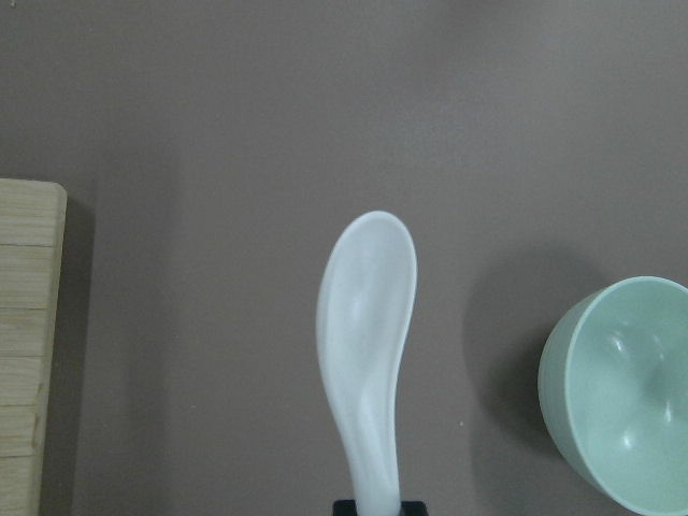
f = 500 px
> Guess how far the spot at (616,468) is from the lens. I need it in cm.
Roughly 31.3 cm.
> Guess how far the spot at (500,257) is from the lens. I need it in cm.
Roughly 33.4 cm.
> Guess how far the spot at (311,475) is from the lens. I need it in cm.
Roughly 27.5 cm.
> Guess how far the spot at (75,463) is from the lens. I need it in cm.
Roughly 24.5 cm.
> Guess how far the spot at (283,469) is from the lens. I need it in cm.
Roughly 27.2 cm.
